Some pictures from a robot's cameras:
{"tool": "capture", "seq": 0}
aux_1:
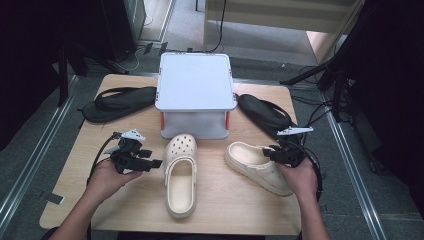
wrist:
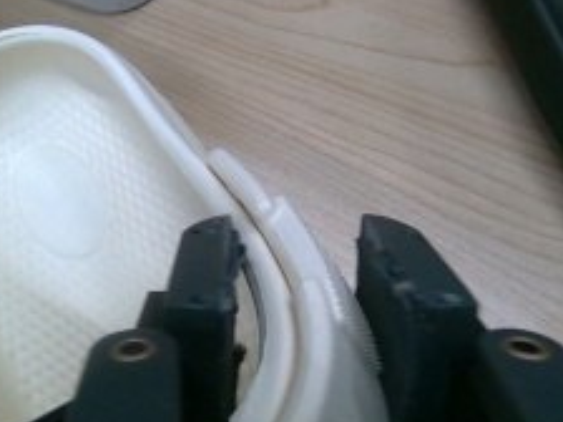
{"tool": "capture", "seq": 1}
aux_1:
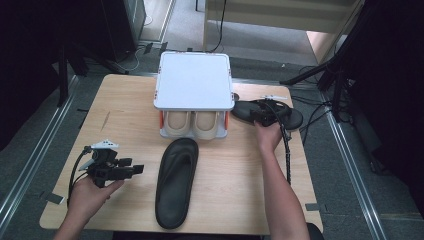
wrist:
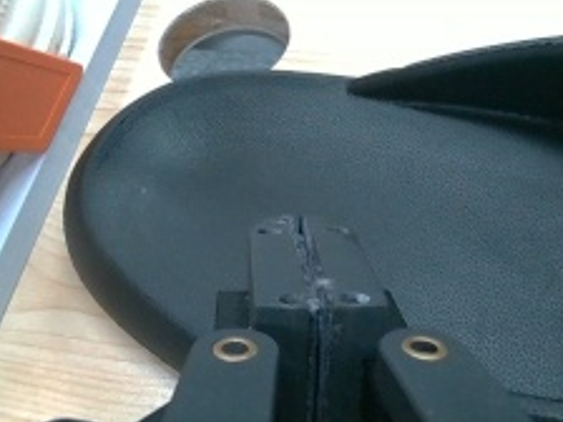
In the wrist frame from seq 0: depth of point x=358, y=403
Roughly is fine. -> about 9 centimeters
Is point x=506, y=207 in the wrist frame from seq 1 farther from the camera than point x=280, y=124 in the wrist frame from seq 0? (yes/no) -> no
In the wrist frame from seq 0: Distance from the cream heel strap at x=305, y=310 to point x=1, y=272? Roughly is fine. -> about 10 centimeters
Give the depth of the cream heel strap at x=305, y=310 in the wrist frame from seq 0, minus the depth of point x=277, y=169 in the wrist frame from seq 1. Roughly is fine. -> -7 centimeters
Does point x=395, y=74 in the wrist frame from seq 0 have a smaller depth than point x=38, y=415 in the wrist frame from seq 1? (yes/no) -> no
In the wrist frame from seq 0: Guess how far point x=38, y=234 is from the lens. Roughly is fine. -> about 15 centimeters
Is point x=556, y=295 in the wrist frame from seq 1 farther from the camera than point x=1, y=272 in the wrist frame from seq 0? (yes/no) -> no
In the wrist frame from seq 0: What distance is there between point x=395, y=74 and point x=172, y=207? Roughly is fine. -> about 10 centimeters
